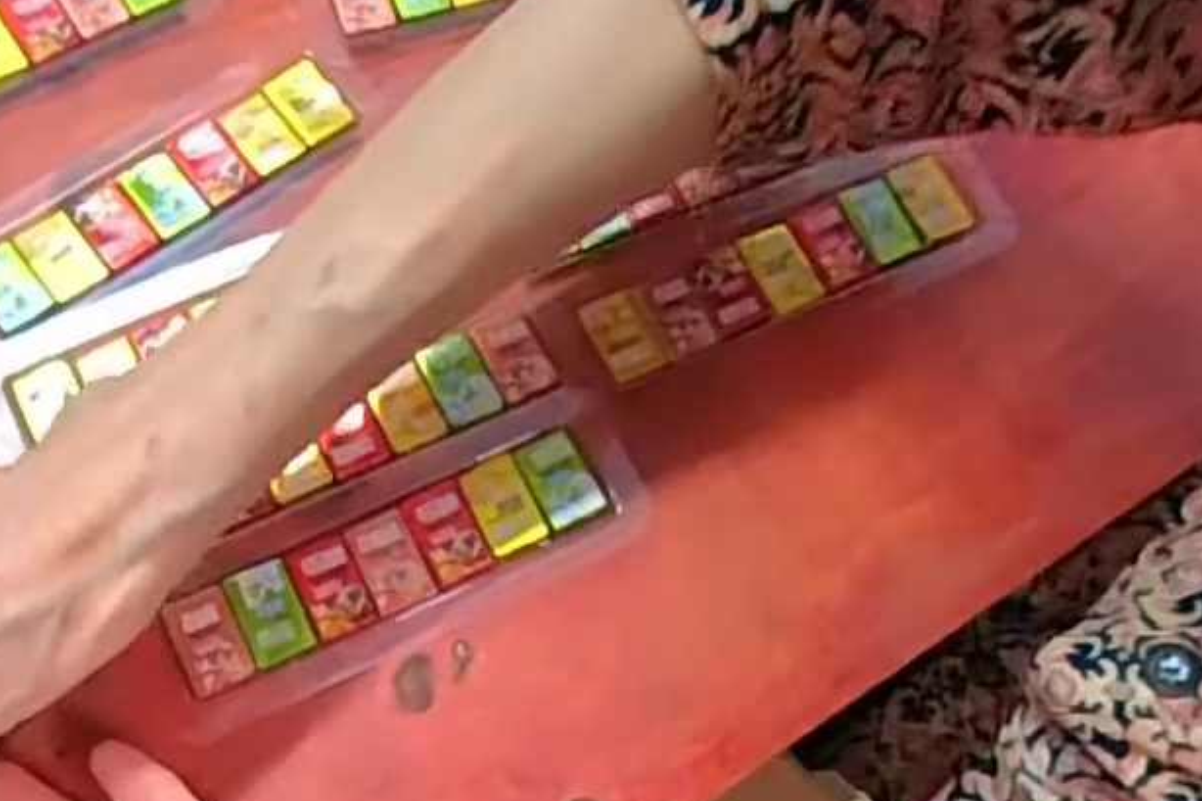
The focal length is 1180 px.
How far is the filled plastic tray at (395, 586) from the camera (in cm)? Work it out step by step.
Endpoints: (180, 676), (632, 467)
Real size: about 13.2 cm
Size in pixels = sqrt((632 - 180)^2 + (676 - 467)^2) = 498 px
Depth = focal length * real size / size in pixels = 1180 * 13.2 / 498 = 31.3 cm
